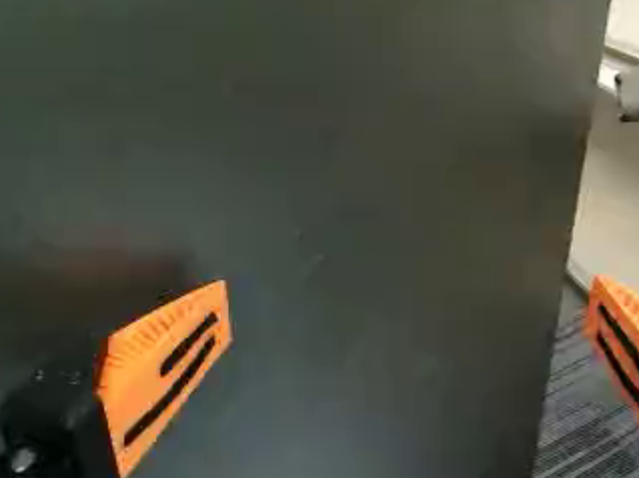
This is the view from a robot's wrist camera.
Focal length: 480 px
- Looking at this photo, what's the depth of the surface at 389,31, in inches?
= 8.6
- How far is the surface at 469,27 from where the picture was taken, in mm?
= 254
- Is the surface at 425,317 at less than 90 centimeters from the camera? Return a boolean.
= true
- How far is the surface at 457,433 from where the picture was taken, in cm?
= 51.4
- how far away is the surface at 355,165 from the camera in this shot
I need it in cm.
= 24.4
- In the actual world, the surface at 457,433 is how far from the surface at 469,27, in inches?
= 16.6
